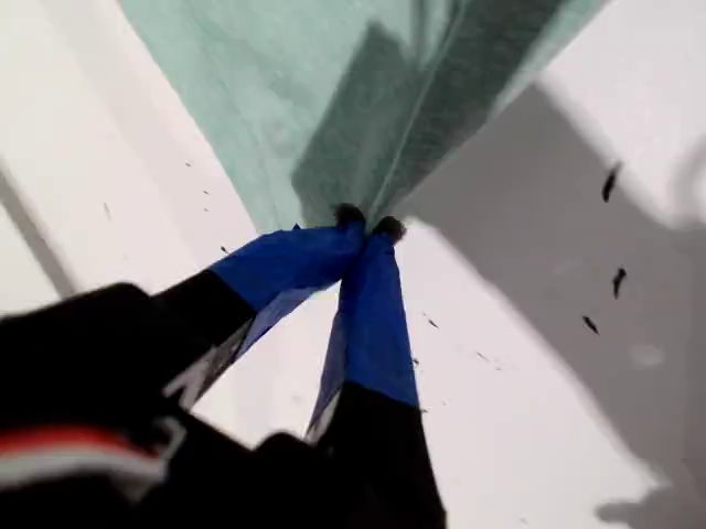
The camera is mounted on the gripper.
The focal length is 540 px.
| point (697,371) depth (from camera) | 157 millimetres |
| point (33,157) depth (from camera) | 295 millimetres |
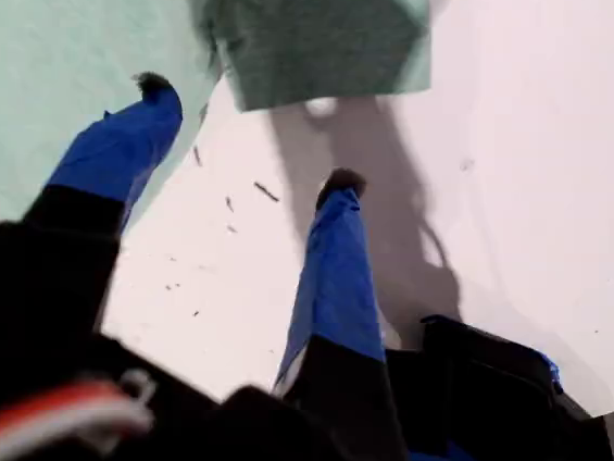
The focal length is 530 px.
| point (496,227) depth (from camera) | 253 millimetres |
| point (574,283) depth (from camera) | 260 millimetres |
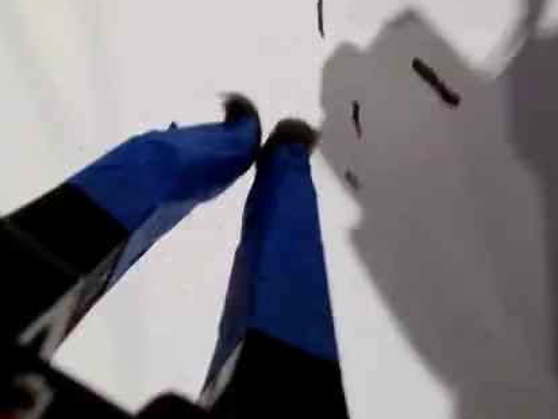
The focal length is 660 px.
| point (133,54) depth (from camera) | 249 millimetres |
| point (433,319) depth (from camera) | 176 millimetres |
